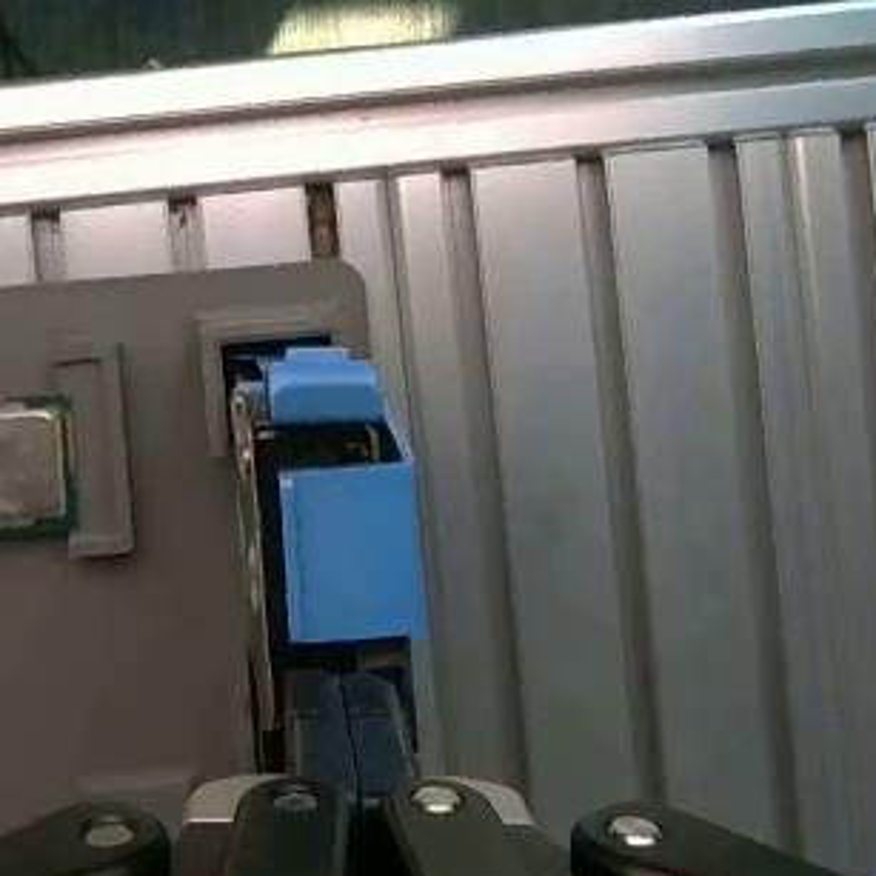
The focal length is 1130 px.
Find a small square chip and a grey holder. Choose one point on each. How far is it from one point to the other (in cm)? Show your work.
Small square chip: pixel (4, 466), depth ≈ 30.5 cm
Grey holder: pixel (78, 706), depth ≈ 31.9 cm
Gap in the image plane ≈ 7.2 cm
Depth gap = 31.9 − 30.5 = 1.4 cm
Distance = √(gap in the image plane² + depth gap²) = √(7.2² + 1.4²) = 7.3 cm
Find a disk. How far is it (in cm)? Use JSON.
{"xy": [346, 535], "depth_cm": 16.9}
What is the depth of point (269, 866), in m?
0.096
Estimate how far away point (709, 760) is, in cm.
33.2
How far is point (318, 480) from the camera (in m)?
0.170
